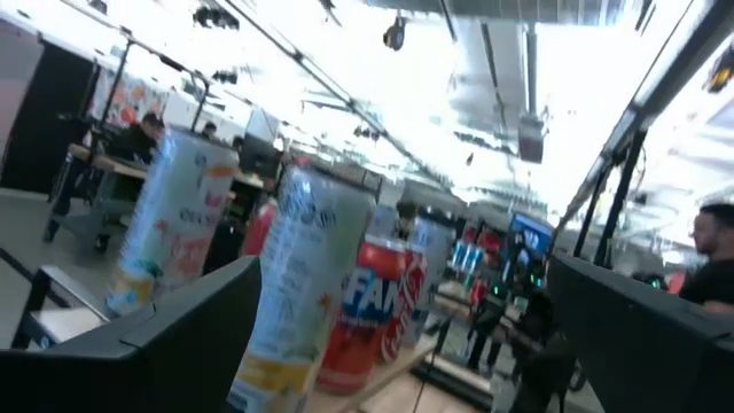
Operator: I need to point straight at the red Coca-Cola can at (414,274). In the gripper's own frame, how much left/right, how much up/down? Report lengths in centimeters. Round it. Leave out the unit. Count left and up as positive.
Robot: -3, -13
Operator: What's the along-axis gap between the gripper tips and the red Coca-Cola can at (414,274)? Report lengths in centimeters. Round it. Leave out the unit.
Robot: 23
